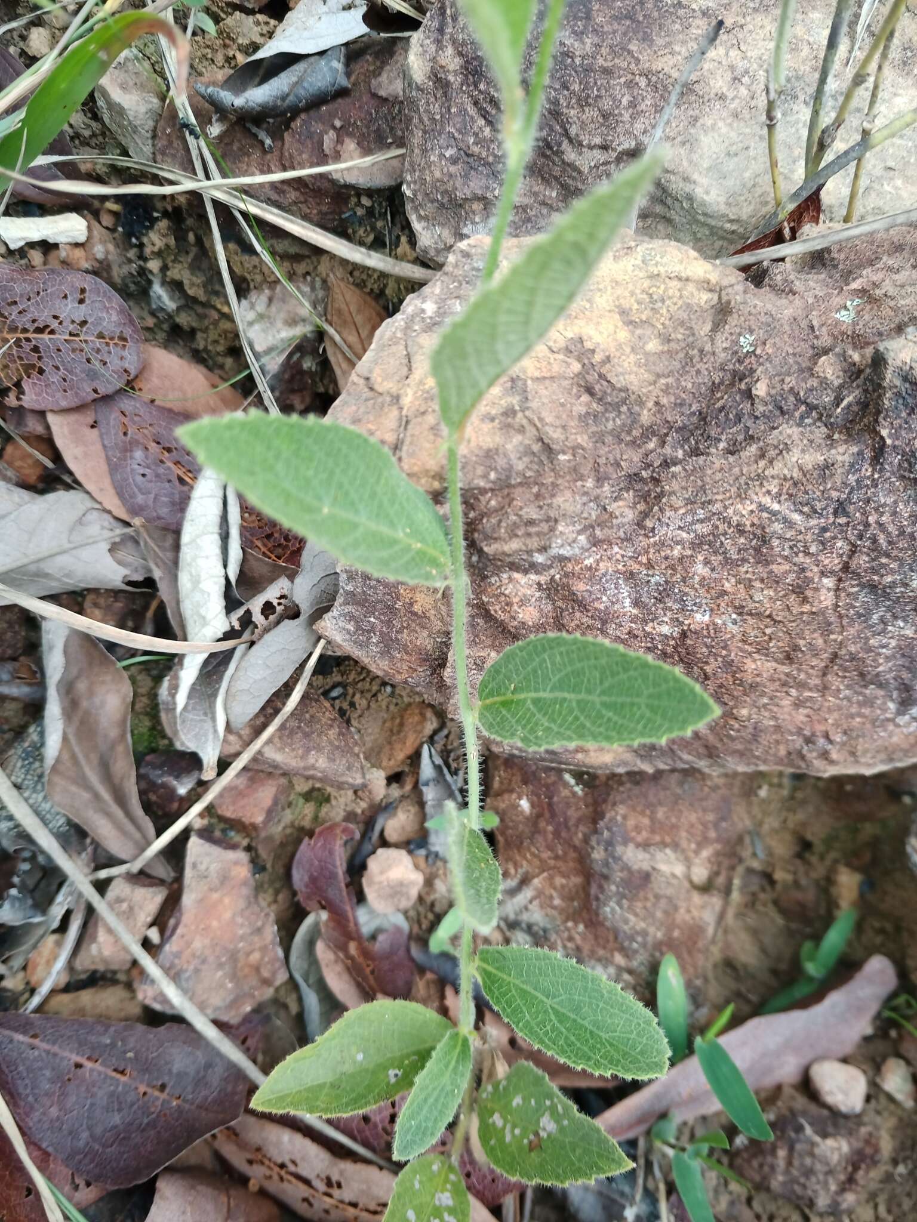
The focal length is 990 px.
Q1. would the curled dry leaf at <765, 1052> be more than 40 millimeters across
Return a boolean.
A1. False

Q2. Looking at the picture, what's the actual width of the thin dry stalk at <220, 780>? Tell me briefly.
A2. About 3 millimeters.

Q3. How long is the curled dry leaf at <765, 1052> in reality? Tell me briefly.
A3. Probably 90 millimeters.

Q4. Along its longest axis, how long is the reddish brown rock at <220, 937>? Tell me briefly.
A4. Maybe 46 millimeters.

